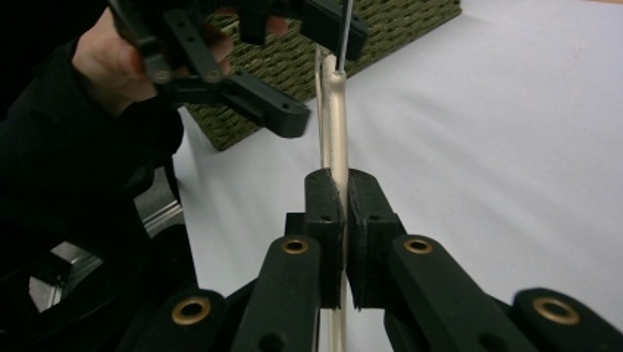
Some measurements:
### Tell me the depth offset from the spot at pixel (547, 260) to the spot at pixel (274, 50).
16.2 cm

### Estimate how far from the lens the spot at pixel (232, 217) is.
30.3 cm

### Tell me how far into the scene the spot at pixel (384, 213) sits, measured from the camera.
8.1 cm

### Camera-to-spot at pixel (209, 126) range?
36.8 cm

